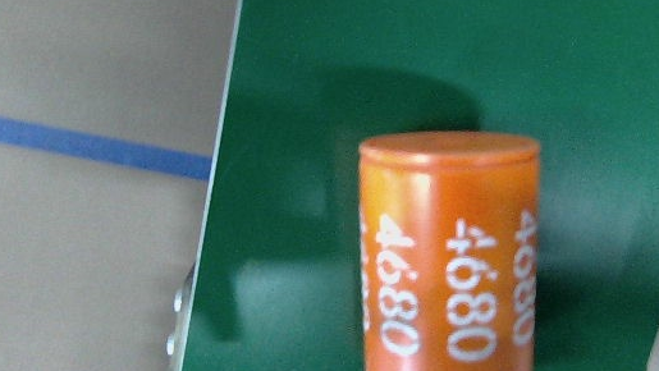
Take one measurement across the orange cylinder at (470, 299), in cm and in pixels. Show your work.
Actual span: about 4.5 cm
Endpoints: (362, 299), (534, 299)
Span in the image = 534 - 362 = 172 px
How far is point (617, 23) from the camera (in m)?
0.171
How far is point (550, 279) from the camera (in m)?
0.185
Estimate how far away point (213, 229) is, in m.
0.168
